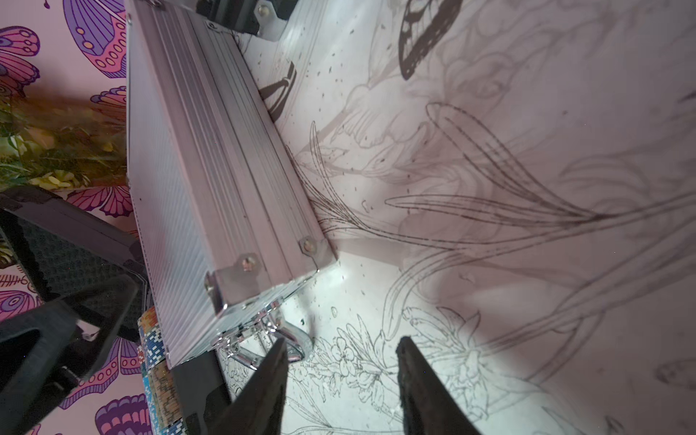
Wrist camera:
range to the point at (282, 123): 0.167 metres.
farther one between the point at (564, 351) and the point at (215, 133): The point at (215, 133).
direct distance the point at (564, 351)–the point at (215, 133): 0.179 metres.
